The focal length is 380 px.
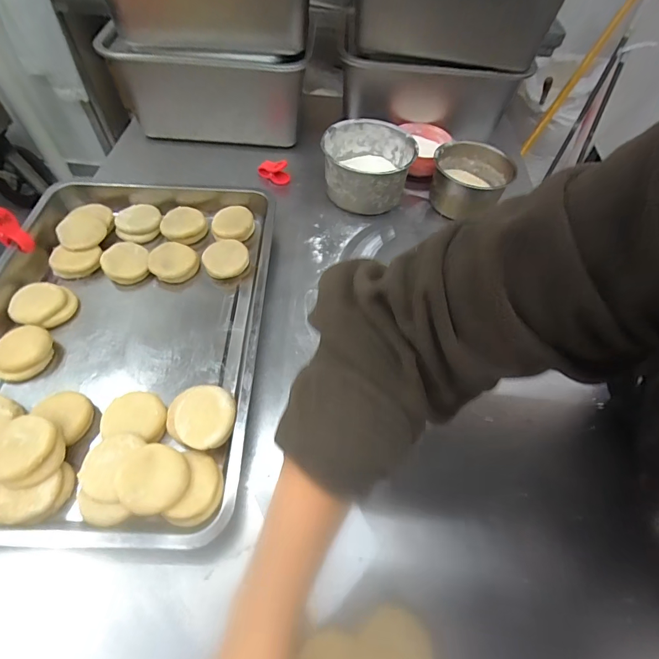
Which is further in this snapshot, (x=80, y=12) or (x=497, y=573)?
(x=80, y=12)

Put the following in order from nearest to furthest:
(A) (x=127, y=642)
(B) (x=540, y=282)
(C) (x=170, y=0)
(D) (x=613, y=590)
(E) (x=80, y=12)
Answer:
(B) (x=540, y=282), (A) (x=127, y=642), (D) (x=613, y=590), (C) (x=170, y=0), (E) (x=80, y=12)

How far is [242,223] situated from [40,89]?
55.33 inches

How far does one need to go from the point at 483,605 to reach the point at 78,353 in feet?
1.708

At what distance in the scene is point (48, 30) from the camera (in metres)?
1.223

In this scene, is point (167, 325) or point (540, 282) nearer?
point (540, 282)

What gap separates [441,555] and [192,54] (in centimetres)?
76.7

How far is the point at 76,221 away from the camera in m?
0.546

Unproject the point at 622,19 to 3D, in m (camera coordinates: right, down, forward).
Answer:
(1.228, -1.300, 1.582)

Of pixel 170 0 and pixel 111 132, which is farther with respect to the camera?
pixel 111 132

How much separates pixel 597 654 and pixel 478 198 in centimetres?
56.1

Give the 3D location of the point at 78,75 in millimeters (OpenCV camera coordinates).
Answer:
(-885, -897, 1333)

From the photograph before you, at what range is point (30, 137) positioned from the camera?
154.2 centimetres

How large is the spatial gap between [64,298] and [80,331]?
0.167 ft

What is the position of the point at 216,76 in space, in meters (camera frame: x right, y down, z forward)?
(-0.183, -0.413, 0.616)

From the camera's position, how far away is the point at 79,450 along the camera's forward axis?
0.417 metres

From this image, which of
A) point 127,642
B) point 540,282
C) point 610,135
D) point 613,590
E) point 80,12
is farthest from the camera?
point 610,135

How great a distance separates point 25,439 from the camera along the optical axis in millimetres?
368

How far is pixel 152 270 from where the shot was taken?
521 mm

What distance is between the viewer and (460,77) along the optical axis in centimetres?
63.9

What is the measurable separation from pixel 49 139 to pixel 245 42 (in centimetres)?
144.0

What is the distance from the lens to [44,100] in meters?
1.411

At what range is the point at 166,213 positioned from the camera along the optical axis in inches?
24.08
